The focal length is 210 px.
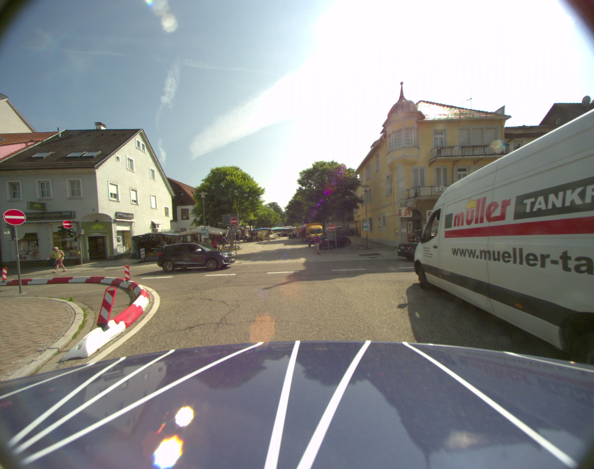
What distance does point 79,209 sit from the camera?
16.5 meters

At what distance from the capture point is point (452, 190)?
4.15 meters

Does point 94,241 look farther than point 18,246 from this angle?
Yes

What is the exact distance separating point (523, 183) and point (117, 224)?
24862mm

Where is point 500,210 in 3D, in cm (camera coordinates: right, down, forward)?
(267, -35, 276)

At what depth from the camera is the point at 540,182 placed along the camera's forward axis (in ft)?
7.30

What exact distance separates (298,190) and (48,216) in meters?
21.5

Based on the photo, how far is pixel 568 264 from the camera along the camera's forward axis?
1864 mm

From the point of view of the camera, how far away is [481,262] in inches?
122

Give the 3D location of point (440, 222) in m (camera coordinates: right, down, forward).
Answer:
(3.04, -0.30, 4.46)

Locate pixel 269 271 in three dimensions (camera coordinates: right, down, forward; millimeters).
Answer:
(-1480, 1813, 10752)

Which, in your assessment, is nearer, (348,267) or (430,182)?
(348,267)

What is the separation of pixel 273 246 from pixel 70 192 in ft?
65.0

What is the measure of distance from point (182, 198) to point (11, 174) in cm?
1962

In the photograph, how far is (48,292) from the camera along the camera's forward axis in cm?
865

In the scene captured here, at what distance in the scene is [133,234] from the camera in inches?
806

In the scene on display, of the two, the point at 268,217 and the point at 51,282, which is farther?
the point at 268,217

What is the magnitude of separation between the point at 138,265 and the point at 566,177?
2050 centimetres

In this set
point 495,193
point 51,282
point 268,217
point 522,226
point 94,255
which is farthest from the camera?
point 268,217

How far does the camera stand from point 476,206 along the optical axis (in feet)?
10.7

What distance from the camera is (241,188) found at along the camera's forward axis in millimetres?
21758

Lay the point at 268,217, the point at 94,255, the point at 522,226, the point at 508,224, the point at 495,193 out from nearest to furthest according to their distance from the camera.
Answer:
the point at 522,226, the point at 508,224, the point at 495,193, the point at 94,255, the point at 268,217

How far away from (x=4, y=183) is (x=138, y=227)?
8.86 m
